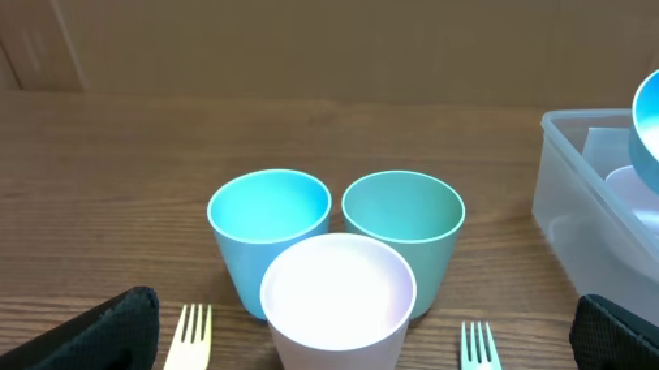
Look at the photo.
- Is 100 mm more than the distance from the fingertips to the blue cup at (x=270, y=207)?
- no
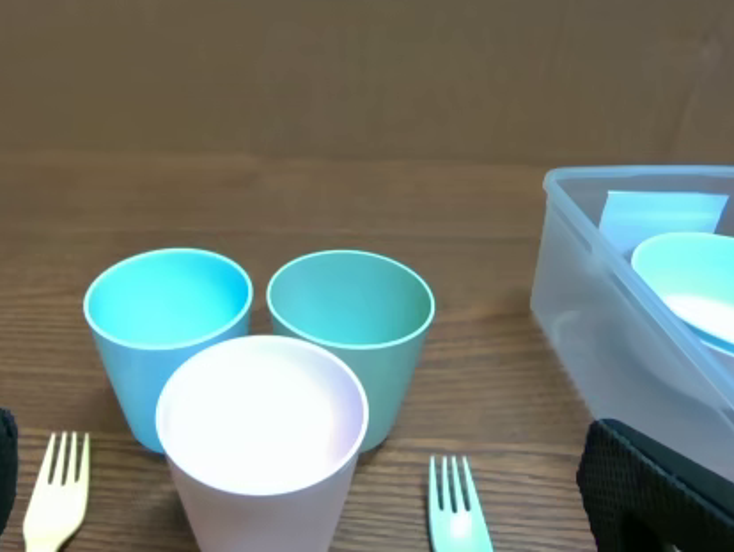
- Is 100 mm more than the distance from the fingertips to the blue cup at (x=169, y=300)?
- no
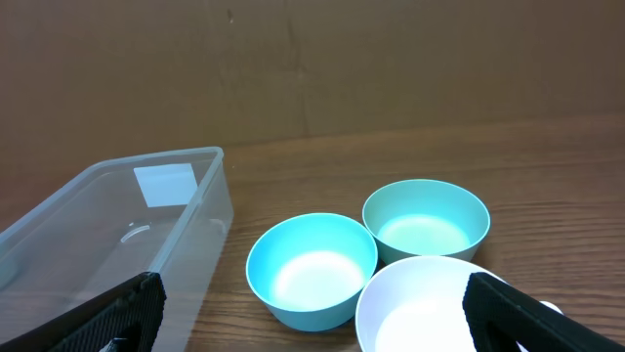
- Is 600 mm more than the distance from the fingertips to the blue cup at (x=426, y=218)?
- yes
